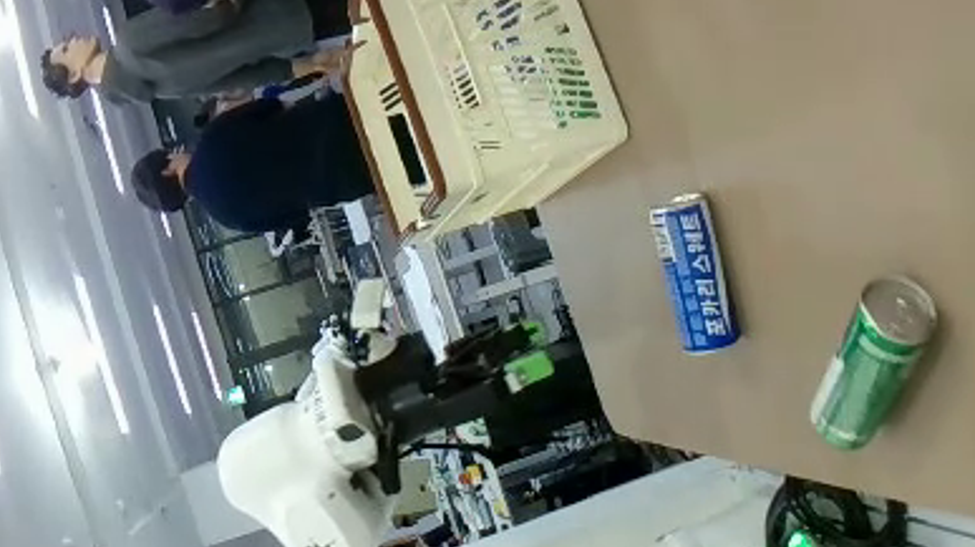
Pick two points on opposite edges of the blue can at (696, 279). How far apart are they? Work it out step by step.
Actual span ≈ 13.5 cm
Endpoints: (675, 200), (715, 349)
Apparent span = sqrt((715 - 675)^2 + (349 - 200)^2) = 154 px
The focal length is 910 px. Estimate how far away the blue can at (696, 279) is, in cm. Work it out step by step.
Depth = focal length * actual span / apparent span = 910 * 13.5 / 154 = 79.8 cm
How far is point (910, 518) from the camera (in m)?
0.812
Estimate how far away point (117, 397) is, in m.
4.942
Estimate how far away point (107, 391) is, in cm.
477.8
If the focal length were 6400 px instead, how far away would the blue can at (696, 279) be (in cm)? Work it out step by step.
Depth = focal length * actual span / apparent span = 6400 * 13.5 / 154 = 561.0 cm
